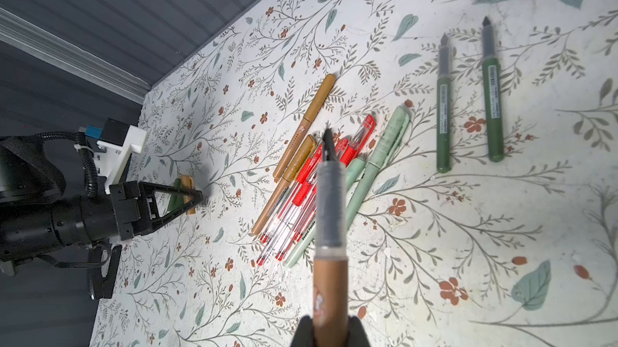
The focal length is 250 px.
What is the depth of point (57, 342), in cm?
52.5
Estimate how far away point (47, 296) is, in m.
0.521
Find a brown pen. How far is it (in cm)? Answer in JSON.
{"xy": [328, 81], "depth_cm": 30.3}
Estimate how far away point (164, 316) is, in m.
0.405
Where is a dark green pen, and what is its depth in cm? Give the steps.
Location: (492, 68)
Edges: (488, 18), (495, 161)
Apparent size = sqrt((495 - 488)**2 + (161 - 18)**2) = 143 px
True size ~ 12.1 cm
Distance from the camera = focal length * true size / apparent size = 250 * 12.1 / 143 = 21.2 cm
